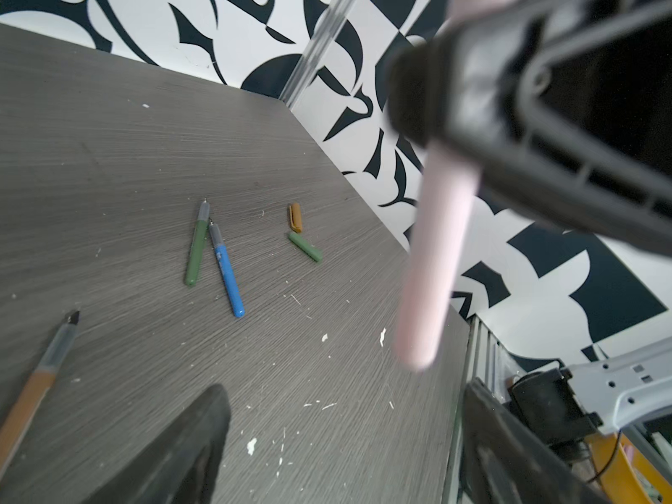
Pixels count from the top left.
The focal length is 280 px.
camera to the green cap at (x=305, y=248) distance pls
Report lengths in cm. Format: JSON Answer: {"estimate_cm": 42.9}
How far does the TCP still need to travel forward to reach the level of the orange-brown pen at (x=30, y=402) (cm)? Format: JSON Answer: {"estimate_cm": 4.6}
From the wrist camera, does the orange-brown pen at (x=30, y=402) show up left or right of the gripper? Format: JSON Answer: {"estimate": "left"}
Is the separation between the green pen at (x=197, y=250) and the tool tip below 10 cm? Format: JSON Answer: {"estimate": false}
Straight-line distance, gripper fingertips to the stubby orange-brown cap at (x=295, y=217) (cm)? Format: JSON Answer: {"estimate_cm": 38.2}
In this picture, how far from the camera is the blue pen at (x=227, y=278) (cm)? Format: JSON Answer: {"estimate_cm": 30.3}
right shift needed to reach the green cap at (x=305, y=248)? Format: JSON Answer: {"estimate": false}
